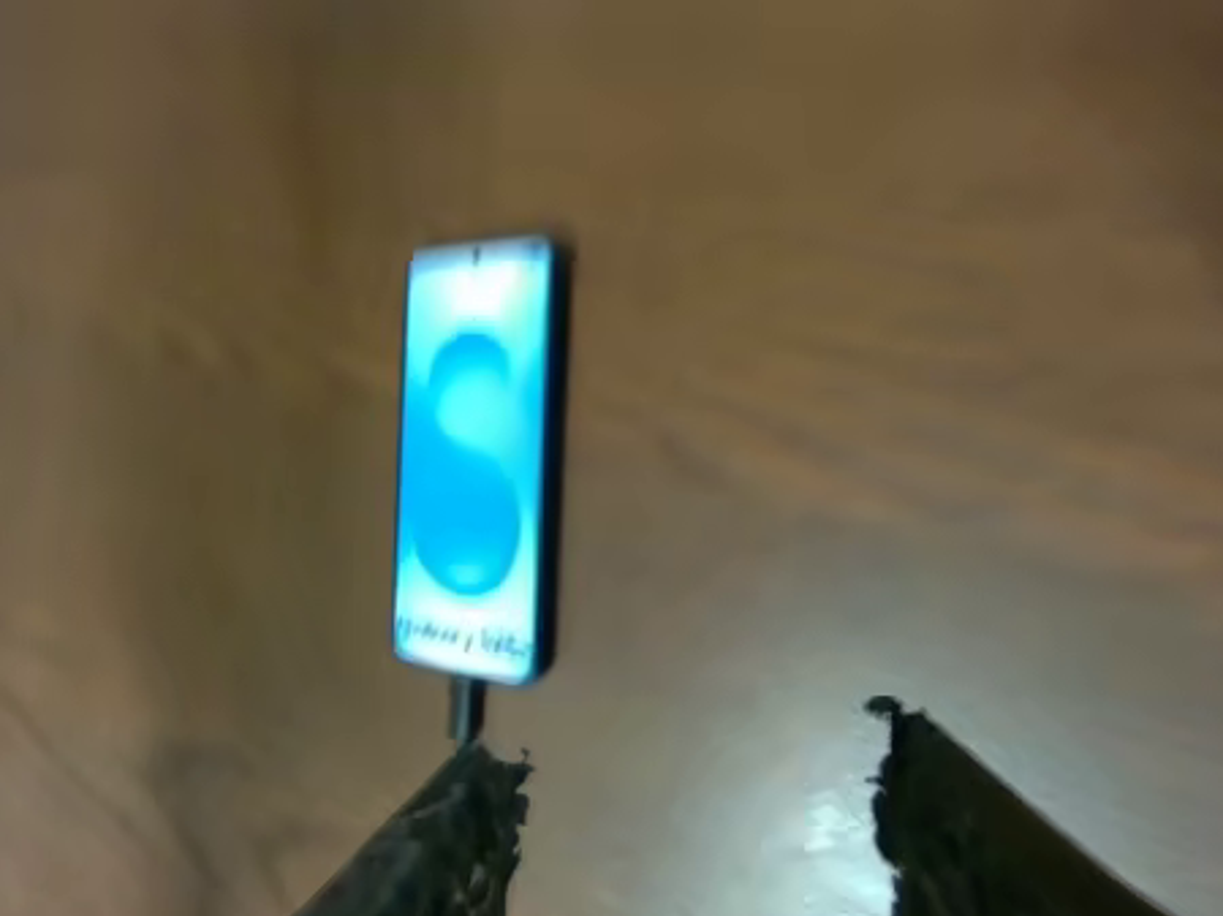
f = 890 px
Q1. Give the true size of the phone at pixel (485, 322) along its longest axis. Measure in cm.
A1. 16 cm

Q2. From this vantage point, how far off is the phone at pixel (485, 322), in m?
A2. 0.33 m

